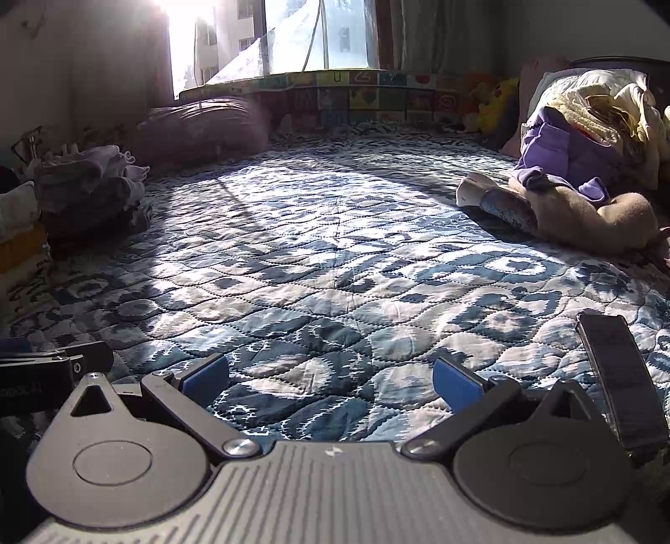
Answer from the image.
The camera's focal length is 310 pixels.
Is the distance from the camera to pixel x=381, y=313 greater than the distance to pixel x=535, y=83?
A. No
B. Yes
A.

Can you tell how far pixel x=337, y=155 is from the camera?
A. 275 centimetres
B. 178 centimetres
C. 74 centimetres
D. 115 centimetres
D.

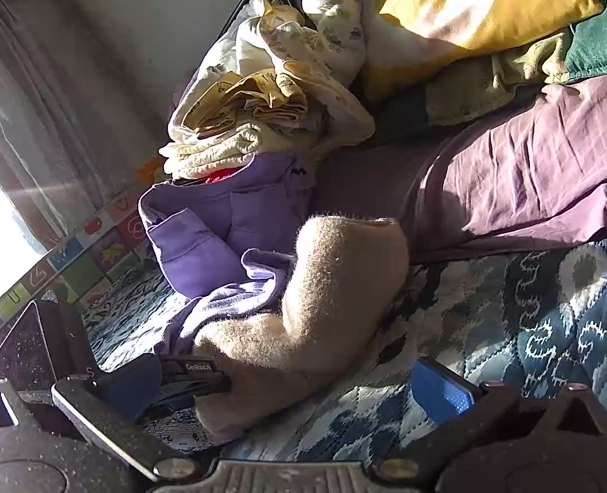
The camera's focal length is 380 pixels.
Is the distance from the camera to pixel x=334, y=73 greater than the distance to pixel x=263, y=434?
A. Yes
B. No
A.

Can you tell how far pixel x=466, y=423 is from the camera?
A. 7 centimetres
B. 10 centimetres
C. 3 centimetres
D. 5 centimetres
A.

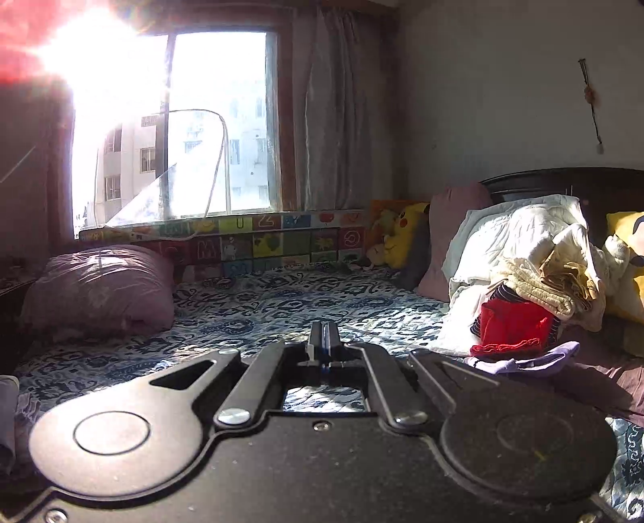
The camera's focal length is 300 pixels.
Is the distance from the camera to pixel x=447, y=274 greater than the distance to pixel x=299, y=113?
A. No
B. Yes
A.

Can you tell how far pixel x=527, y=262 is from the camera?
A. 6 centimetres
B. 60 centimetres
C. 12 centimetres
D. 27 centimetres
B.

